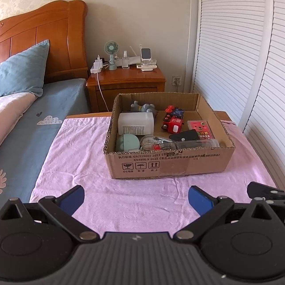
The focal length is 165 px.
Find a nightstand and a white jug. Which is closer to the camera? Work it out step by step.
Nightstand: at (125, 86), depth ≈ 91.6 cm
White jug: at (136, 125), depth ≈ 36.9 cm
Depths: 36.9 < 91.6
Closer: white jug
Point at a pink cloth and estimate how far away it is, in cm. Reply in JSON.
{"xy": [85, 159], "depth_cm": 37.4}
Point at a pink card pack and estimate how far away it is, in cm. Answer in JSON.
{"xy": [200, 128], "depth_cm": 39.3}
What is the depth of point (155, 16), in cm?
92.4
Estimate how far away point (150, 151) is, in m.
0.277
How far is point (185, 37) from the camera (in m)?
1.040
